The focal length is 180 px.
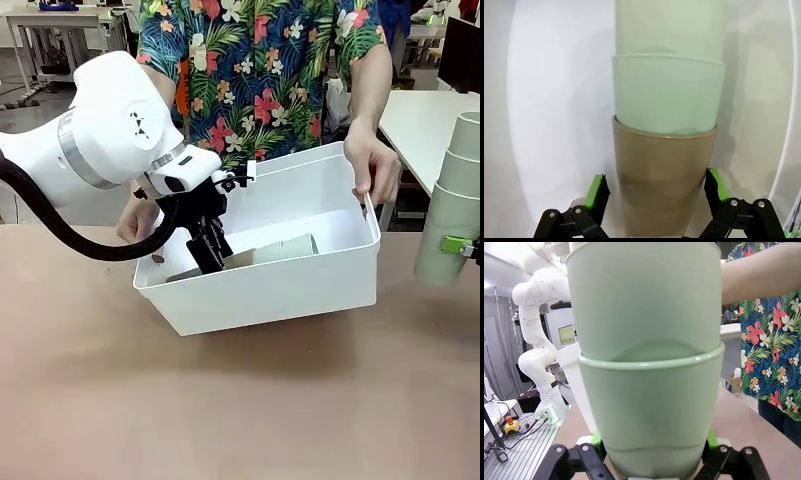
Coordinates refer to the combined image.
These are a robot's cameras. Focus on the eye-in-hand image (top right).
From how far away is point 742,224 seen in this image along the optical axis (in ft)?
0.267

